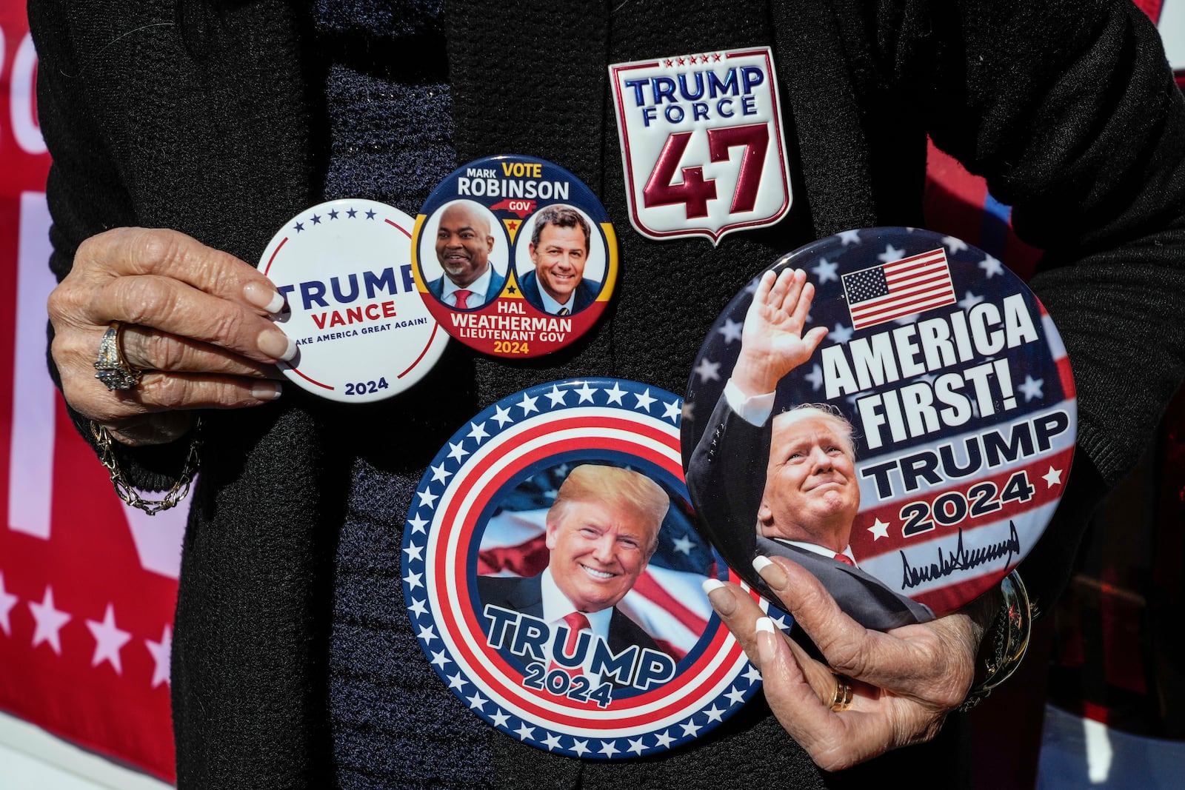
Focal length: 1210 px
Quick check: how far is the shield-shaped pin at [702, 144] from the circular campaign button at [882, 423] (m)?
0.122 m
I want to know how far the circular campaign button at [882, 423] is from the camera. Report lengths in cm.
44.2 cm
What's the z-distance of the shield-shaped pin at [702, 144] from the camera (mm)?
447 mm
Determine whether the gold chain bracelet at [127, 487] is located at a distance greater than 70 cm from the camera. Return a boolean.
false
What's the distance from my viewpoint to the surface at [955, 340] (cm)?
44.7 cm
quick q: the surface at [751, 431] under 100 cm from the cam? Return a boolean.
true
